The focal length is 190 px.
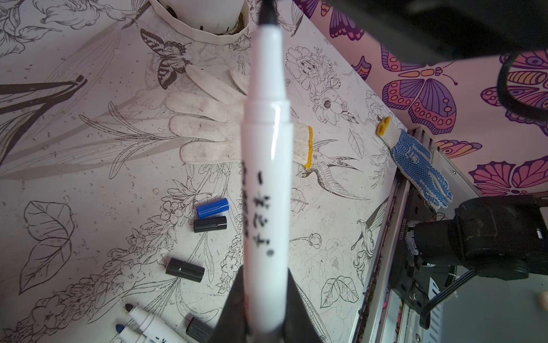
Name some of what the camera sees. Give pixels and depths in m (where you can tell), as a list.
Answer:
- held pen (267, 149)
- blue-dotted glove (420, 166): 0.409 m
- blue cap (211, 207): 0.211 m
- spare black caps (210, 224): 0.205 m

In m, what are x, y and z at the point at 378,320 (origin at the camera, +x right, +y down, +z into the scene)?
(0.158, 0.198, 0.266)

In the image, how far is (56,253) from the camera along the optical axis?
0.158 m

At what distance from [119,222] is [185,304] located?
3.79 inches

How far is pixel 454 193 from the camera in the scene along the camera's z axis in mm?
448

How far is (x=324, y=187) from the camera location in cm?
30.5

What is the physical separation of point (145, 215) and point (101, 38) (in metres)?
0.212

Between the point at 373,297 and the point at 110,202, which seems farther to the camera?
the point at 373,297

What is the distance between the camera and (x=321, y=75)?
15.85 inches

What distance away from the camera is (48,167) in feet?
0.570

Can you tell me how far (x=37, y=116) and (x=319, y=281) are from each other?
1.141ft

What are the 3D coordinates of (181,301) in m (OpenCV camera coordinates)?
(-0.079, 0.119, 0.183)

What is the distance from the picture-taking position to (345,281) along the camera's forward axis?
26.6 centimetres

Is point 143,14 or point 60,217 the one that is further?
point 143,14

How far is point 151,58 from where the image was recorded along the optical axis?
0.252 m

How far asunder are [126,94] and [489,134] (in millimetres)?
701

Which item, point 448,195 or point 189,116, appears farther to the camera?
point 448,195

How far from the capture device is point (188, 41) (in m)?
0.287
